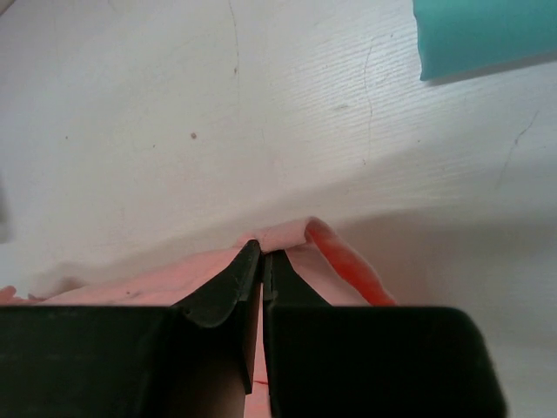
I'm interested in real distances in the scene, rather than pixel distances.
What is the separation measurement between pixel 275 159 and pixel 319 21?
10.7 centimetres

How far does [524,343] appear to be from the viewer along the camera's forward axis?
22.5cm

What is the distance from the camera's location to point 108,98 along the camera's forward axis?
37.2 centimetres

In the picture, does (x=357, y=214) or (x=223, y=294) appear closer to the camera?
(x=223, y=294)

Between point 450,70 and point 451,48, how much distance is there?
0.051 feet

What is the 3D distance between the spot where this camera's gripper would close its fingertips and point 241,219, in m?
0.17

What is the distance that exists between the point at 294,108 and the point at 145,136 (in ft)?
0.58

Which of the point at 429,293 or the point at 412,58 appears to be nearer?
the point at 412,58

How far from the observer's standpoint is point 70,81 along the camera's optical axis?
0.40 meters

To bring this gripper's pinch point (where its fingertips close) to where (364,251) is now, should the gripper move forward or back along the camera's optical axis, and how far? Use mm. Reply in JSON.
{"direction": "forward", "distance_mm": 116}

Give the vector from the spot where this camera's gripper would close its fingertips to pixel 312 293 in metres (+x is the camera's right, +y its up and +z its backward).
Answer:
(0.015, -0.004, 0.059)

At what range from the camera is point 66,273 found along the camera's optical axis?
1.658 ft

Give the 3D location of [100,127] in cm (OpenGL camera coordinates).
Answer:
(-20.5, 10.0, -38.9)

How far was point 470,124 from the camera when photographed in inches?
8.34

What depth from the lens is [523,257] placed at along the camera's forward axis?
21.4 cm

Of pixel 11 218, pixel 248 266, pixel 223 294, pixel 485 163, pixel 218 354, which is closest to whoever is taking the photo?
pixel 218 354

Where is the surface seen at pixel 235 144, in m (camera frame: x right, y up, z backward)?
(-0.038, 0.061, -0.303)

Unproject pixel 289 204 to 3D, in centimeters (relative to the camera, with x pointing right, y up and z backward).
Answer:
(0.9, 0.8, -28.9)

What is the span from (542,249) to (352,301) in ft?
0.42

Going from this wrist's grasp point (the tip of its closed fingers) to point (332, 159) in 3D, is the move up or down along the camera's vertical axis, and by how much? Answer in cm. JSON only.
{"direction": "up", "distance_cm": 5.8}

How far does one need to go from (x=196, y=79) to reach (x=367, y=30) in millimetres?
157

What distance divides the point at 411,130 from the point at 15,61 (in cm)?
50.7

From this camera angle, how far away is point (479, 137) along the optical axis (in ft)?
0.69

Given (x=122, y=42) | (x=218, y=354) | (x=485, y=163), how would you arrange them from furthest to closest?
(x=122, y=42), (x=485, y=163), (x=218, y=354)

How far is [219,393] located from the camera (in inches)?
2.62

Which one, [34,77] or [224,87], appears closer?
[224,87]

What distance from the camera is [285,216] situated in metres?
0.29
